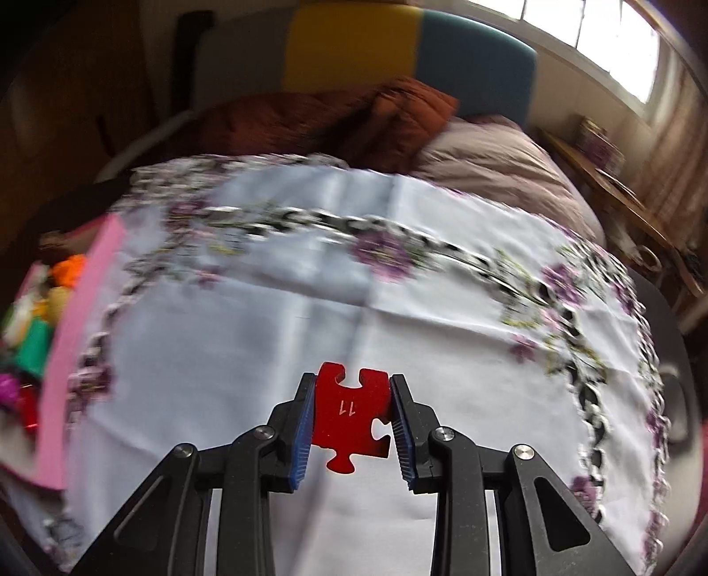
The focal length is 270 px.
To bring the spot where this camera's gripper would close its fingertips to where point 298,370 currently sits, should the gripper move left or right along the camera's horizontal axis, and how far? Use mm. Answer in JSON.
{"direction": "left", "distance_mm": 36}

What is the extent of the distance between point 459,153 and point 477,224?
251 millimetres

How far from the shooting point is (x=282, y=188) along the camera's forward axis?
0.281 metres

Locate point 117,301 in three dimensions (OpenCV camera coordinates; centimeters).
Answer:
(-22.2, -0.9, 18.7)

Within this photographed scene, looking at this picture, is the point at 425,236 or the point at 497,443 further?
the point at 425,236

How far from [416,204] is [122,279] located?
1.065ft

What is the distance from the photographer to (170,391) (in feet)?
0.487

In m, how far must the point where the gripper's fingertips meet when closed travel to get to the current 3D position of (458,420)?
0.083

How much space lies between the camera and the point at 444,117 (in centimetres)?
45.5

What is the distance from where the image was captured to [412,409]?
9.3 centimetres

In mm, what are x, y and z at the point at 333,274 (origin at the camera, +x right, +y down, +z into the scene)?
(-15, -28, 215)

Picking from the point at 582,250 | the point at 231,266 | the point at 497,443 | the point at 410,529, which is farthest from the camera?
the point at 582,250

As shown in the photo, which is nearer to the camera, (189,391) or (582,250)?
(189,391)

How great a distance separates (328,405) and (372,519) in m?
0.085

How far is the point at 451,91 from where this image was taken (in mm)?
547

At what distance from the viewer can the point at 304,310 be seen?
0.641 feet

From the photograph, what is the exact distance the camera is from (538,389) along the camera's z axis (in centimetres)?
17.2

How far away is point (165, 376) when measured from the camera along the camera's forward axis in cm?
15.3

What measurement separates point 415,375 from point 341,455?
91mm

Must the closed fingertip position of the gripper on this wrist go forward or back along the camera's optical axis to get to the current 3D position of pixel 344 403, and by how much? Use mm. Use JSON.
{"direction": "back", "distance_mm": 24}

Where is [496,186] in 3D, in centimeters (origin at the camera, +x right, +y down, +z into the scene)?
(23.7, -20.3, 37.0)

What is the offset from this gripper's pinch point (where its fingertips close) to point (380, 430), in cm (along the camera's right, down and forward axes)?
(1.5, 3.2, 1.3)

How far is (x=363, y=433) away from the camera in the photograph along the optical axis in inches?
3.99

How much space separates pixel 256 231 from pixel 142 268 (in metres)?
0.126

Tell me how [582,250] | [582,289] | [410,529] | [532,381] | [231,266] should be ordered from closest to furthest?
[410,529]
[532,381]
[231,266]
[582,289]
[582,250]

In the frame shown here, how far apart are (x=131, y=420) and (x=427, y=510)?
0.664 feet
